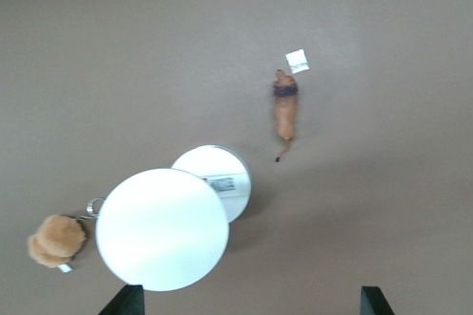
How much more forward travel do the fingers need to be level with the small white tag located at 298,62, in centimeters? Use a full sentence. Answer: Projected onto the approach axis, the distance from the fingertips to the small white tag located at 298,62 comes to 39.2 centimeters.
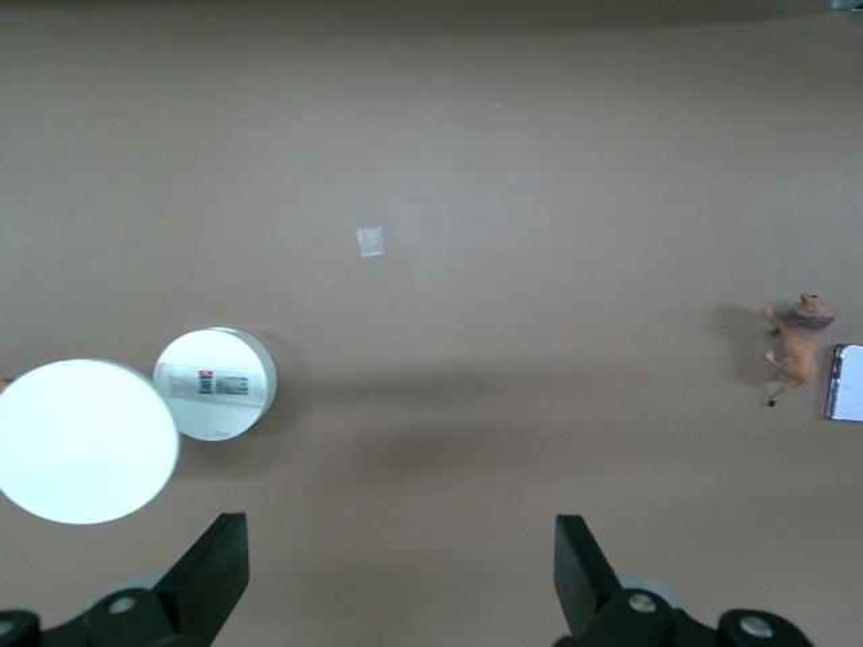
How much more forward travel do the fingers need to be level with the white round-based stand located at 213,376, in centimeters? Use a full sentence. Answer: Projected onto the approach axis, the distance from the fingertips to the white round-based stand located at 213,376 comes to 37.8 centimeters.
